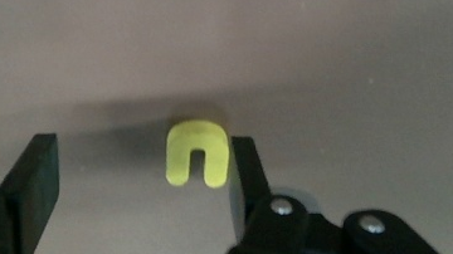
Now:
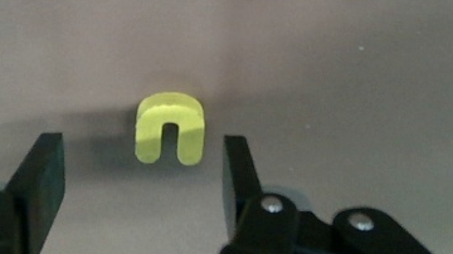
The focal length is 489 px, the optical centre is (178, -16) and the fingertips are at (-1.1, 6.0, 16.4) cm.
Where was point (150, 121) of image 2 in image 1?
[179, 148]
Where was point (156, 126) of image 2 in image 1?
[185, 153]
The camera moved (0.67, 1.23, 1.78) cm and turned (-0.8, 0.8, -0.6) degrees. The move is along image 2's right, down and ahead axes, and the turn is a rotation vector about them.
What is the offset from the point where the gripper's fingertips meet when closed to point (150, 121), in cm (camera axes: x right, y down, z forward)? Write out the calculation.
Same point in image 1: (179, 148)
Lens distortion: small
Corrected for the turn = (179, 148) rotated by (0.8, -0.8, 0.6) degrees = (171, 140)
Shift in x = 171 − 150 = 21 px
Pixels from centre = 171 − 178 = -7 px
Depth = (focal length × move right − pixels from centre × move ahead) / shift = (489 × 0.67 − (-7) × 1.78) / 21 = (327.63 − (-12.46)) / 21 = 340.09 / 21 = 16.2 cm
Right of the camera = (x − centre x) × depth / focal length = (150 − 178) × 16.2 / 489 = -0.9 cm
Down from the camera = (y − centre y) × depth / focal length = (121 − (-16)) × 16.2 / 489 = 4.5 cm
From the fingertips = (right, down, depth) − fingertips = (-0.9, 4.5, 16.2) − (-1.1, 6.0, 16.4) = (0.2, -1.5, -0.2) cm
Between the fingers? maybe
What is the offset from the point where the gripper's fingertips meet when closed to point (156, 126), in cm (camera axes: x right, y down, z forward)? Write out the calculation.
Same point in image 1: (185, 153)
Lens distortion: small
Corrected for the turn = (185, 153) rotated by (0.8, -0.8, 0.6) degrees = (176, 145)
Shift in x = 176 − 156 = 20 px
Pixels from centre = 176 − 178 = -2 px
Depth = (focal length × move right − pixels from centre × move ahead) / shift = (489 × 0.67 − (-2) × 1.78) / 20 = (327.63 − (-3.56)) / 20 = 331.19 / 20 = 16.6 cm
Right of the camera = (x − centre x) × depth / focal length = (156 − 178) × 16.6 / 489 = -0.7 cm
Down from the camera = (y − centre y) × depth / focal length = (126 − (-16)) × 16.6 / 489 = 4.8 cm
From the fingertips = (right, down, depth) − fingertips = (-0.7, 4.8, 16.6) − (-1.1, 6.0, 16.4) = (0.4, -1.2, 0.2) cm
Between the fingers? maybe
